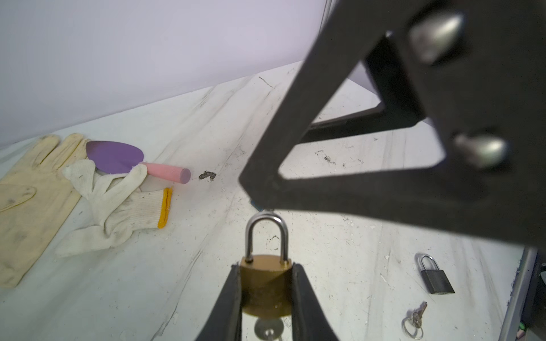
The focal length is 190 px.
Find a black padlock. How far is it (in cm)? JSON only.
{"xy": [436, 282], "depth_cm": 27.4}
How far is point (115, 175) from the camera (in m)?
0.321
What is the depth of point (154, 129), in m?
0.431
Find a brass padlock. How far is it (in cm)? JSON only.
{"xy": [266, 270], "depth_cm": 8.5}
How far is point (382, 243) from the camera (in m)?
0.313
